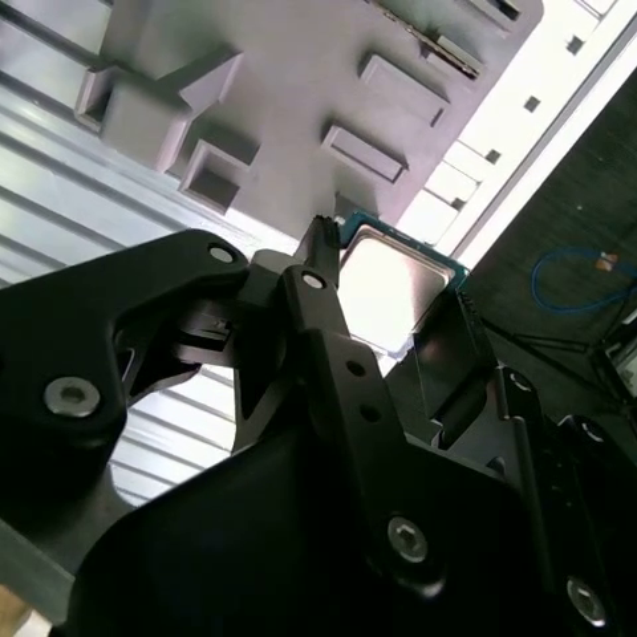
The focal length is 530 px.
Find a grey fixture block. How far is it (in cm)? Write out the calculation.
Location: (381, 76)
Endpoints: (365, 66), (441, 113)
Apparent size = √((441 - 365)² + (113 - 66)²) = 89 px
Physical size ≈ 5.4 cm
Depth = focal length · physical size / apparent size = 530 · 5.4 / 89 = 32.2 cm
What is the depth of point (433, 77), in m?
0.32
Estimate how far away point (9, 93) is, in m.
0.34
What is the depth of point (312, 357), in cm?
8.7
